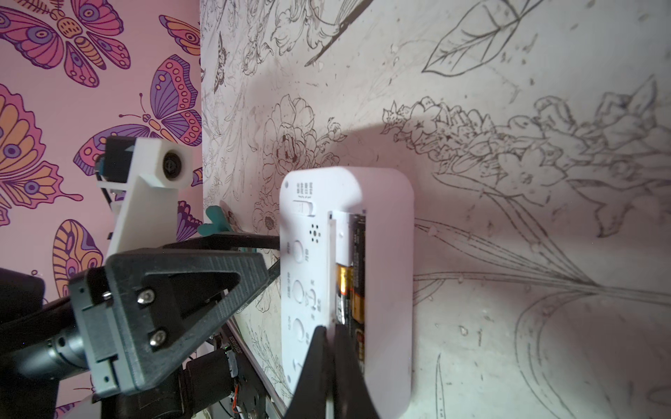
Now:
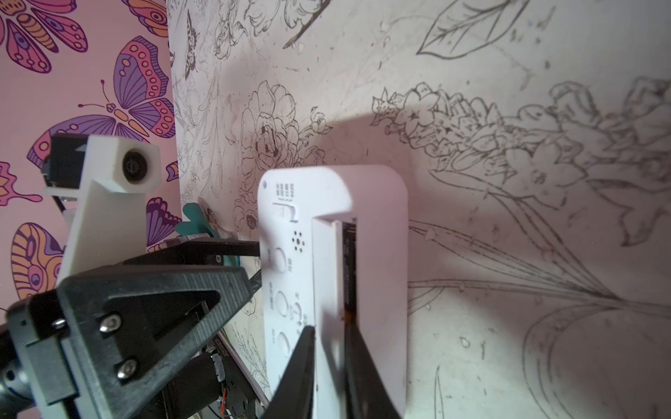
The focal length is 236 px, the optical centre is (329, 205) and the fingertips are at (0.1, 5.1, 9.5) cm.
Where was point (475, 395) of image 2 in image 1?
[473, 380]
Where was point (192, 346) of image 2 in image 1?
[214, 321]
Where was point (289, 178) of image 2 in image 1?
[309, 177]
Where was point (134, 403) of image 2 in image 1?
[162, 369]
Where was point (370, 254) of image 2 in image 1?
[378, 244]
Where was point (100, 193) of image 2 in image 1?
[144, 187]
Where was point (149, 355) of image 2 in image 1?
[176, 329]
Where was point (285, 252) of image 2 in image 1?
[303, 243]
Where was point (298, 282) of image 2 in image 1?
[314, 270]
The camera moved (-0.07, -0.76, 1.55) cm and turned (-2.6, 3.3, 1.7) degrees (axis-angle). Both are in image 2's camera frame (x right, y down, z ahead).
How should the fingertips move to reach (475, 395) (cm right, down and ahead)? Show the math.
Match in image 1: (473, 380)
Lens distortion: small
Without the rotation = (473, 380) rotated by (2.6, -3.3, -1.7) degrees = (456, 355)
Parallax in y = 355 - 395 = -40 px
Pixels from centre = 355 - 205 = 150 px
Depth = (focal length × move down - pixels from centre × move ahead) / parallax = (236 × (-0.76) - 150 × 1.55) / (-40) = (-179.36 - 232.5) / (-40) = -411.86 / (-40) = 10.3 cm
Right of the camera ≈ 6.4 cm
Down from the camera ≈ 7.7 cm
Offset = (right, down, depth) - fingertips = (6.4, 7.7, 10.3) - (0.1, 5.1, 9.5) = (6.3, 2.6, 0.8) cm
Between the fingers? no
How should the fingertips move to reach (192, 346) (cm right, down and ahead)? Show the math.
Match in image 1: (214, 321)
Lens distortion: small
Without the rotation = (214, 321) rotated by (2.6, -3.3, -1.7) degrees = (203, 315)
Parallax in y = 315 - 346 = -31 px
Pixels from centre = 315 - 205 = 110 px
Depth = (focal length × move down - pixels from centre × move ahead) / parallax = (236 × (-0.76) - 110 × 1.55) / (-31) = (-179.36 - 170.5) / (-31) = -349.86 / (-31) = 11.3 cm
Right of the camera ≈ -6.6 cm
Down from the camera ≈ 6.3 cm
Offset = (right, down, depth) - fingertips = (-6.6, 6.3, 11.3) - (0.1, 5.1, 9.5) = (-6.7, 1.2, 1.8) cm
Between the fingers? no
